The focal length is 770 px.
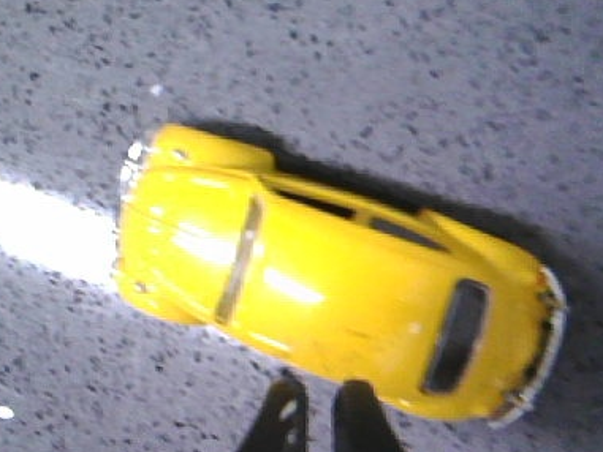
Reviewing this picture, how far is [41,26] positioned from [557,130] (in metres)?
0.14

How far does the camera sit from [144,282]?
185mm

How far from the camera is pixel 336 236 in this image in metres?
0.17

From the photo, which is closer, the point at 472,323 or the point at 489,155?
the point at 472,323

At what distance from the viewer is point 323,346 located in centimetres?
16.8

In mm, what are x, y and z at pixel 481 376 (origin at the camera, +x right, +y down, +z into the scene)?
(40, 33, 170)

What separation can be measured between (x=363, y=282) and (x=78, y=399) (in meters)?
0.10

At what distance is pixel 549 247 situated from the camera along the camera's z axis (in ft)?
0.63

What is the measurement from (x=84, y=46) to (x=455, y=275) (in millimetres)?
116

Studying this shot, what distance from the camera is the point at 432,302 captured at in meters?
0.16

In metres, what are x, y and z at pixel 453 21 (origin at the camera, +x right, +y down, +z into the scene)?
(0.038, -0.051, 0.193)

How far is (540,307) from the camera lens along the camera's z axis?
17.6 centimetres

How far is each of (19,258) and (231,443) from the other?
77mm

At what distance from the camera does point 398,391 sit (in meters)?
0.17

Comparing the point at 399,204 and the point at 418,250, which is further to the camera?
the point at 399,204

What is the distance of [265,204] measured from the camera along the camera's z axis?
173 millimetres

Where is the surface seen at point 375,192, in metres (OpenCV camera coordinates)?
(0.019, -0.009, 0.199)

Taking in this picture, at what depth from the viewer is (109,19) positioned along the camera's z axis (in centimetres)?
20.7

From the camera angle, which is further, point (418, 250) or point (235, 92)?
point (235, 92)

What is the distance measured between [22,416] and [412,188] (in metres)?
0.12
